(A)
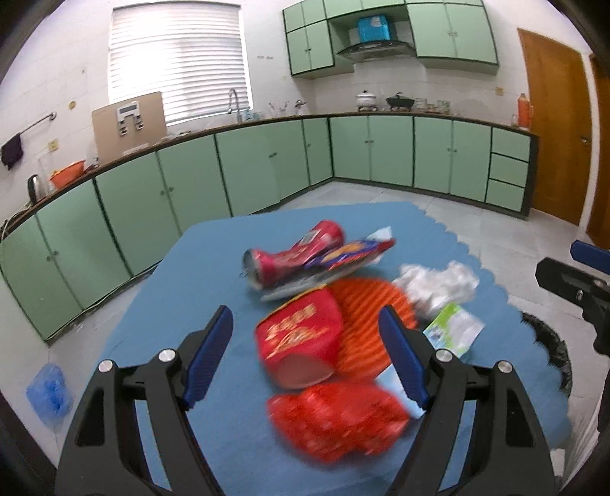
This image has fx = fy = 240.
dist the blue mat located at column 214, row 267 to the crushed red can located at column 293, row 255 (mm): 162
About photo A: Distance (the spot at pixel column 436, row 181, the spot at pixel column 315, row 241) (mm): 2050
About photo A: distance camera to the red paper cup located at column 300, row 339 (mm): 186
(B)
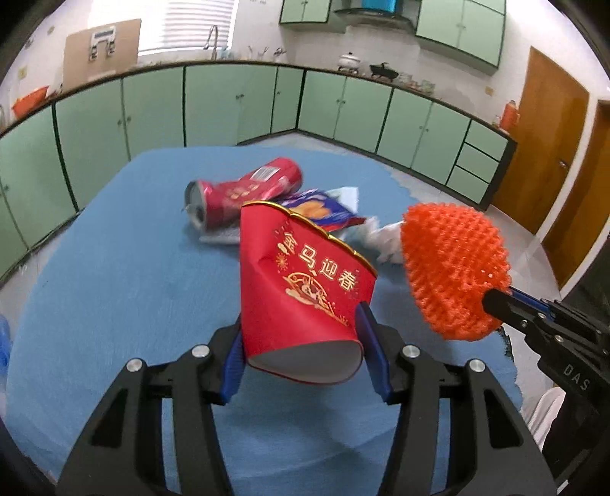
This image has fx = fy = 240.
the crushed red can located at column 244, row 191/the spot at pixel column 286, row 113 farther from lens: spot at pixel column 286, row 113
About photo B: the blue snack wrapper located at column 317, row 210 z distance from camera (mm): 204
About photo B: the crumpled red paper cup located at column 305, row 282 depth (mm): 114
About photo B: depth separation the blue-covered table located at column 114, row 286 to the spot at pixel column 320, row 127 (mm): 2046
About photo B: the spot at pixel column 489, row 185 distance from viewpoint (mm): 1547
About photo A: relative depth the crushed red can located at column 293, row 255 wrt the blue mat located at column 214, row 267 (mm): -77
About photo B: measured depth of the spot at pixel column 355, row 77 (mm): 1718
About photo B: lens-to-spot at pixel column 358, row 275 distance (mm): 139
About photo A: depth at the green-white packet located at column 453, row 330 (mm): 178
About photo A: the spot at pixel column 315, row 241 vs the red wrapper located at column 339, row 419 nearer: red wrapper located at column 339, row 419
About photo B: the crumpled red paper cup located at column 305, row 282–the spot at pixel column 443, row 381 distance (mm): 77
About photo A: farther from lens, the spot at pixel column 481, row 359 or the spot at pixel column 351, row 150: spot at pixel column 351, row 150
